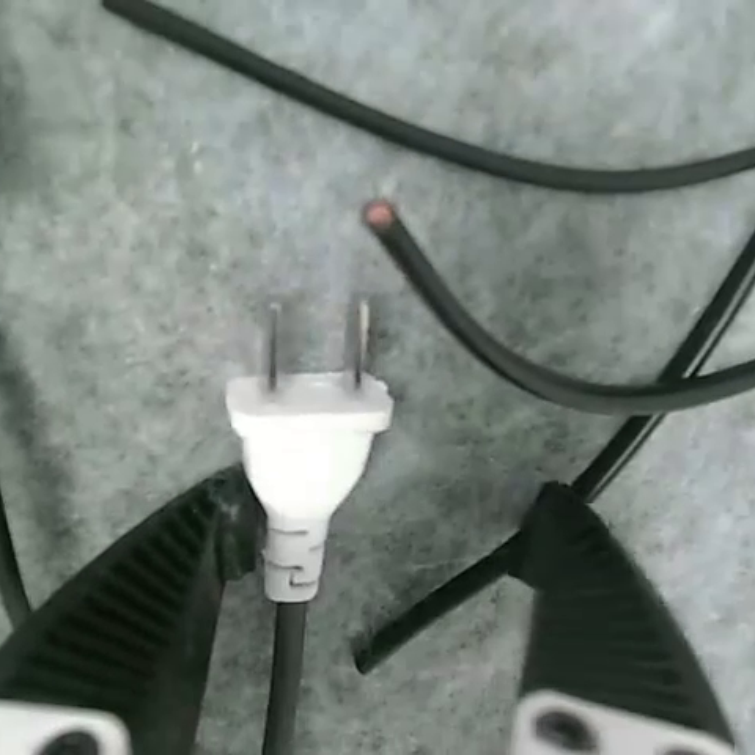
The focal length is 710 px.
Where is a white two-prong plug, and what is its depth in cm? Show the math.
Pixel: (309, 425)
Endpoints: (244, 464), (372, 438)
Span in pixels = √((372 - 244)² + (464 - 438)²) = 131 px
Actual span ≈ 2.0 cm
Depth = focal length × actual span / span in pixels = 710 × 2.0 / 131 = 10.8 cm
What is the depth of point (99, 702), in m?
0.077
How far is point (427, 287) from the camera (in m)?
0.081
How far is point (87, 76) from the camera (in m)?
0.092
